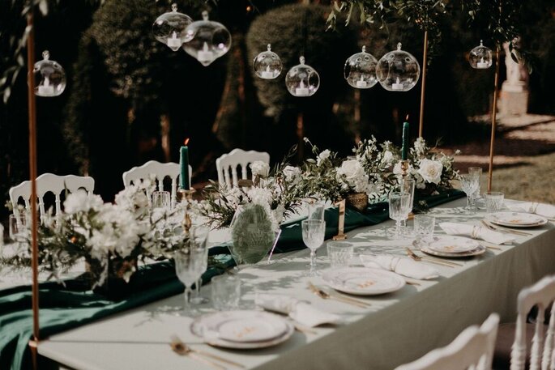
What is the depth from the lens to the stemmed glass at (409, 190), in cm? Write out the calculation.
Edges: (406, 174), (406, 231)
Physical size across the line of sight ≈ 27.2 cm
Size in pixels = 231 - 174 = 57 px
Focal length ≈ 660 px
Distance from the camera = focal length · physical size / size in pixels = 660 · 27.2 / 57 = 314.9 cm
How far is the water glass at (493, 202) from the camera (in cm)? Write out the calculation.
Edges: (493, 191), (493, 212)
Physical size across the line of sight ≈ 10.3 cm
Size in pixels = 212 - 191 = 21 px
Distance from the camera = focal length · physical size / size in pixels = 660 · 10.3 / 21 = 323.7 cm
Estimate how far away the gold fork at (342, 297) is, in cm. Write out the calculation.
Edges: (307, 284), (367, 307)
Physical size across the line of sight ≈ 21.5 cm
Size in pixels = √((367 - 307)² + (307 - 284)²) = 64 px
Distance from the camera = focal length · physical size / size in pixels = 660 · 21.5 / 64 = 221.7 cm
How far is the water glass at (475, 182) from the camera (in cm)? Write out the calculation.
Edges: (475, 166), (475, 200)
Physical size across the line of sight ≈ 17.0 cm
Size in pixels = 200 - 166 = 34 px
Distance from the camera = focal length · physical size / size in pixels = 660 · 17.0 / 34 = 330.0 cm
